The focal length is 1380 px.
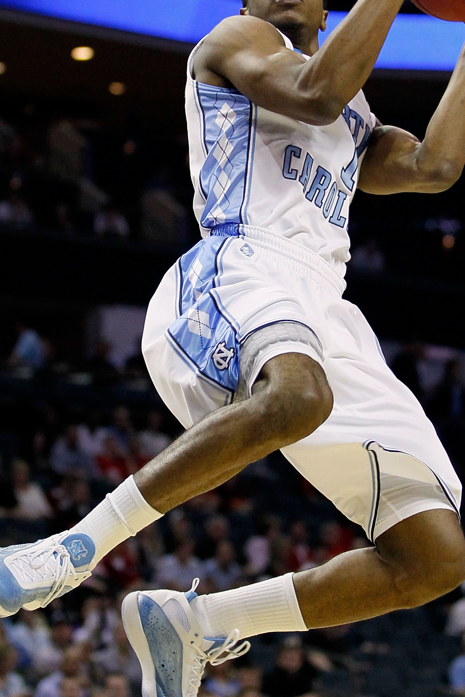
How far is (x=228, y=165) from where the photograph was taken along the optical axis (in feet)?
13.9

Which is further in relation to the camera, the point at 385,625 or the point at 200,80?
the point at 385,625

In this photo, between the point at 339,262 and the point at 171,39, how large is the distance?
53.4 feet

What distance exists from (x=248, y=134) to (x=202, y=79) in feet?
0.84

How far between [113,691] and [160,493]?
571 centimetres

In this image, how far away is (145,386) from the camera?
55.7 feet

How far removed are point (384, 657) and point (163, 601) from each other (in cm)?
839

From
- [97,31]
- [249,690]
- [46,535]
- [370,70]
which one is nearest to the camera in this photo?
[370,70]

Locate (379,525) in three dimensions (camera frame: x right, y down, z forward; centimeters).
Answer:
(45, 54, 419)

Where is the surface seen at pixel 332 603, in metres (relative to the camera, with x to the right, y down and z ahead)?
(0.31, 0.78, 4.22)

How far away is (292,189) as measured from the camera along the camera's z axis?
4.19 m

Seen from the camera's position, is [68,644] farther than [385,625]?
No

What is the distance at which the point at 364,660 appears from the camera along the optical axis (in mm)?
12211

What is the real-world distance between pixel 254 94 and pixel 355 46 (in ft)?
1.20

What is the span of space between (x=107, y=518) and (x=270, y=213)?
104 cm

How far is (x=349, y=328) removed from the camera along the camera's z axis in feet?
13.9

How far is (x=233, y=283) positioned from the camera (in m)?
4.02

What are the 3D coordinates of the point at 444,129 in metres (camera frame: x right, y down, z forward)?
(0.69, -0.71, 4.46)

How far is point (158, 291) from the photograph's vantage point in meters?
4.32

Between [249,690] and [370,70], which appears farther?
[249,690]

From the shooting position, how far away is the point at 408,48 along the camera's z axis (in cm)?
1938

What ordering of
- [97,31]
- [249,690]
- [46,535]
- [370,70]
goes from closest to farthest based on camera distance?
1. [370,70]
2. [249,690]
3. [46,535]
4. [97,31]

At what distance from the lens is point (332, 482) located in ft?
14.0
